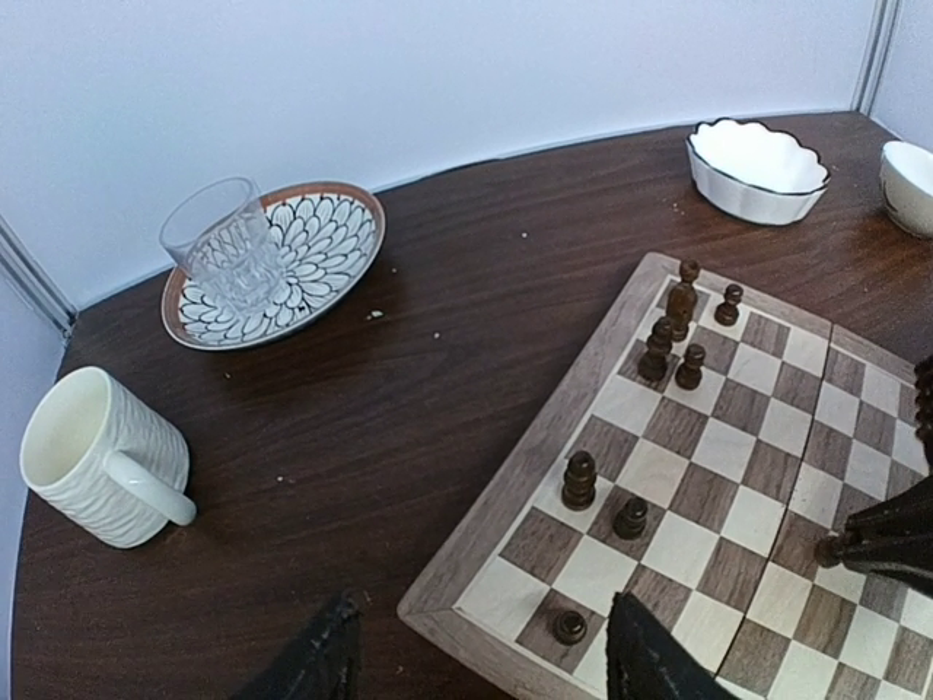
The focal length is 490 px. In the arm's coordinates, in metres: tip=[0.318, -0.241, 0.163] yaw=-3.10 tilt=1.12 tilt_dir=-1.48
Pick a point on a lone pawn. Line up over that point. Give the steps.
Lone pawn: pixel (569, 627)
Spot straight below the gripper: (514, 663)
Gap right in the picture ≈ 0.024 m
Gap up in the picture ≈ 0.014 m
Picture right, in the arm's axes = (cos(yaw), sin(yaw)) = (cos(-3.10), sin(-3.10)) = (-0.999, -0.042)
Picture up, in the arm's axes = (-sin(yaw), cos(yaw)) = (0.042, -0.999)
Move = gap right × picture right + gap up × picture up = 0.024 × (-0.999, -0.042) + 0.014 × (0.042, -0.999) = (-0.023, -0.015) m
Goal = tip + move = (0.318, -0.241) + (-0.023, -0.015) = (0.295, -0.256) m
Distance to move = √((-0.023)² + (-0.015)²) = 0.027 m
Lined up to begin with (within 0.02 m)? 0.027 ≥ 0.02, so no
